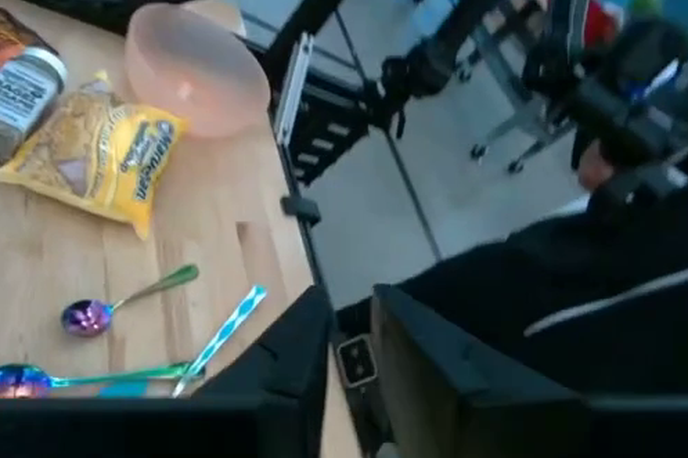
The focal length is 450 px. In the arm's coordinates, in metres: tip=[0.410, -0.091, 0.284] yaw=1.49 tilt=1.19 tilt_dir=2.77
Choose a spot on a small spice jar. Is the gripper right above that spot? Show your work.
Small spice jar: pixel (8, 98)
Spot straight below the gripper: below the image
Gap right in the image ≈ -0.145 m
Gap up in the image ≈ 0.255 m
Image right, in the arm's axes = (cos(yaw), sin(yaw)) = (cos(1.49), sin(1.49)) = (0.081, 0.997)
Image up, in the arm's axes = (-sin(yaw), cos(yaw)) = (-0.997, 0.081)
Move = gap right × image right + gap up × image up = -0.145 × (0.081, 0.997) + 0.255 × (-0.997, 0.081) = (-0.266, -0.124) m
Target = tip + move = (0.410, -0.091) + (-0.266, -0.124) = (0.144, -0.215) m
Distance to move = √((-0.266)² + (-0.124)²) = 0.293 m
Lined up (within 0.02 m)? 0.293 ≥ 0.02, so no
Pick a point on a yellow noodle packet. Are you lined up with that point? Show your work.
Yellow noodle packet: pixel (94, 154)
Spot straight below the gripper: below the image
Gap right in the image ≈ -0.070 m
Gap up in the image ≈ 0.237 m
Image right, in the arm's axes = (cos(yaw), sin(yaw)) = (cos(1.49), sin(1.49)) = (0.081, 0.997)
Image up, in the arm's axes = (-sin(yaw), cos(yaw)) = (-0.997, 0.081)
Move = gap right × image right + gap up × image up = -0.070 × (0.081, 0.997) + 0.237 × (-0.997, 0.081) = (-0.242, -0.051) m
Target = tip + move = (0.410, -0.091) + (-0.242, -0.051) = (0.168, -0.142) m
Distance to move = √((-0.242)² + (-0.051)²) = 0.247 m
Lined up (within 0.02 m)? 0.247 ≥ 0.02, so no
